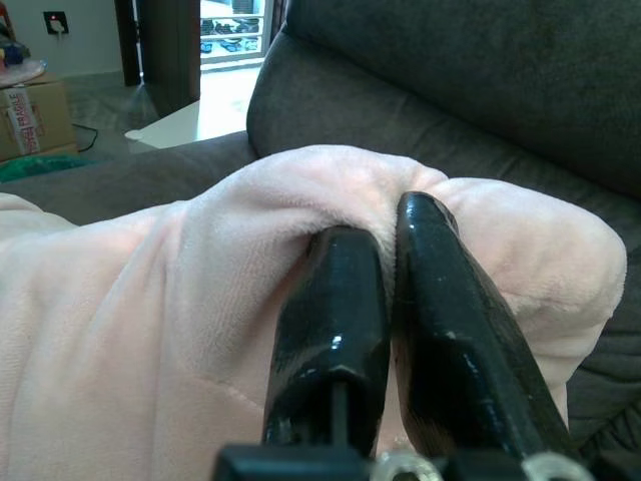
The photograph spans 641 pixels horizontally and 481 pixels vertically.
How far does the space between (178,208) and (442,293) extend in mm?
83

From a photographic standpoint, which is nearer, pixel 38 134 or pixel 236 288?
pixel 236 288

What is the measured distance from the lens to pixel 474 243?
9.2cm

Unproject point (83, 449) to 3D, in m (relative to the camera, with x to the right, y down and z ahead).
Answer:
(-0.060, 0.056, 0.101)

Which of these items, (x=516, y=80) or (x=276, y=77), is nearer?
(x=516, y=80)

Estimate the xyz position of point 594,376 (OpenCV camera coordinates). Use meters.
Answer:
(0.313, 0.168, 0.458)

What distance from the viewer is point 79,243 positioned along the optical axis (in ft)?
0.410

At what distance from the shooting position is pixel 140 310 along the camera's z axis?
0.103m

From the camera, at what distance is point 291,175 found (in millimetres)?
87

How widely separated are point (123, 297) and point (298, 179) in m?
0.058

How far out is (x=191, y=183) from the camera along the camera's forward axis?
0.595 metres

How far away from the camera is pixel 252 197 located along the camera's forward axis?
87 mm

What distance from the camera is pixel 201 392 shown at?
90 millimetres

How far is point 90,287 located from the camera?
4.46 inches

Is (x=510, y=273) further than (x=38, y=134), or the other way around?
(x=38, y=134)

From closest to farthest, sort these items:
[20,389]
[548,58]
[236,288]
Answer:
[236,288]
[20,389]
[548,58]

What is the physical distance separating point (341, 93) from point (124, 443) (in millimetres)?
535

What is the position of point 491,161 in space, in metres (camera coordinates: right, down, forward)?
(0.205, -0.082, 0.486)

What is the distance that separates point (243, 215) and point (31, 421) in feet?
0.258

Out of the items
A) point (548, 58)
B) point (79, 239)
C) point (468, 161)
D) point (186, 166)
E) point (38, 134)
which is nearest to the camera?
point (79, 239)

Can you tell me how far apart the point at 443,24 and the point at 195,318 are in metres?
0.482

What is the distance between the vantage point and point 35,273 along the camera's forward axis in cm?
11.7

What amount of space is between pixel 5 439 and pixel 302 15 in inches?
24.14
